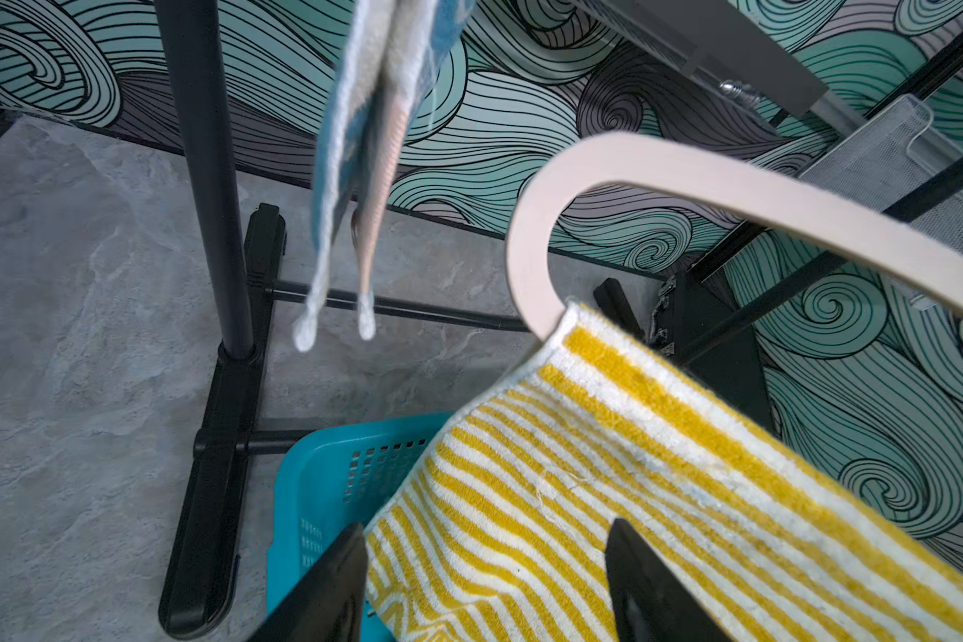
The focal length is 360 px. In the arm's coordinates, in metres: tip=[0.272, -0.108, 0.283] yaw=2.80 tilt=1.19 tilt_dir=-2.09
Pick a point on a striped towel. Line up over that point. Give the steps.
Striped towel: at (595, 437)
Spot straight below the gripper: (349, 606)
Offset right in the picture: about 0.058 m
Offset up in the picture: about 0.041 m
Picture right, in the arm's axes = (cos(yaw), sin(yaw)) = (cos(2.80), sin(2.80)) = (-0.942, 0.335)
Picture up, in the arm's axes = (-sin(yaw), cos(yaw)) = (-0.335, -0.942)
Move = offset right * picture right + offset up * picture up = 0.058 * (-0.942, 0.335) + 0.041 * (-0.335, -0.942) = (-0.068, -0.019) m
Goal = tip + move = (0.272, -0.108) + (-0.068, -0.019) = (0.204, -0.127) m
Distance to move = sqrt((-0.068)^2 + (-0.019)^2) = 0.071 m
Lined up before the move (within 0.02 m)? 0.071 >= 0.02, so no
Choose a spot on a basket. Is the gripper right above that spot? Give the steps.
Basket: at (345, 466)
Spot straight below the gripper: (349, 606)
Offset right in the picture: about -0.029 m
Offset up in the picture: about 0.077 m
Picture right, in the arm's axes = (cos(yaw), sin(yaw)) = (cos(2.80), sin(2.80)) = (-0.942, 0.335)
Picture up, in the arm's axes = (-sin(yaw), cos(yaw)) = (-0.335, -0.942)
Move = offset right * picture right + offset up * picture up = -0.029 * (-0.942, 0.335) + 0.077 * (-0.335, -0.942) = (0.002, -0.082) m
Goal = tip + move = (0.272, -0.108) + (0.002, -0.082) = (0.274, -0.190) m
Distance to move = sqrt(0.002^2 + (-0.082)^2) = 0.082 m
Lined up (within 0.02 m)? 0.082 >= 0.02, so no
